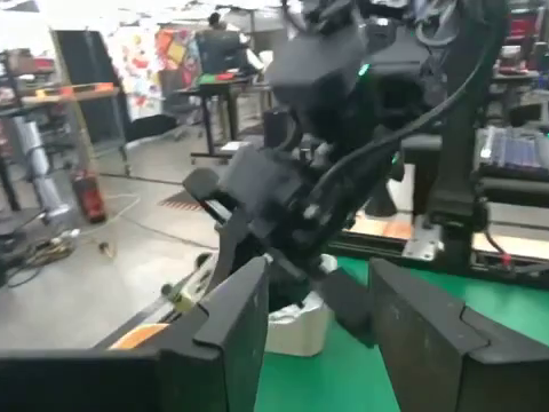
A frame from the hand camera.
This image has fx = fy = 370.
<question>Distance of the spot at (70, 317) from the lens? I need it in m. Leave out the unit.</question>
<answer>1.992</answer>
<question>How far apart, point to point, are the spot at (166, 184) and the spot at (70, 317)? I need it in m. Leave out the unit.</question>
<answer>2.145</answer>
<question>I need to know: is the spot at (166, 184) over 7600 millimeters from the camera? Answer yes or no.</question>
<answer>no</answer>
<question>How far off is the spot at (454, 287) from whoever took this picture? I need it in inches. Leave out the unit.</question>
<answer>23.0</answer>
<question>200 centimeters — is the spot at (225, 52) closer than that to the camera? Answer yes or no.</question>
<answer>no</answer>
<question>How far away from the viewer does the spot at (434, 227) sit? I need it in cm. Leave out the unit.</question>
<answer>73.4</answer>
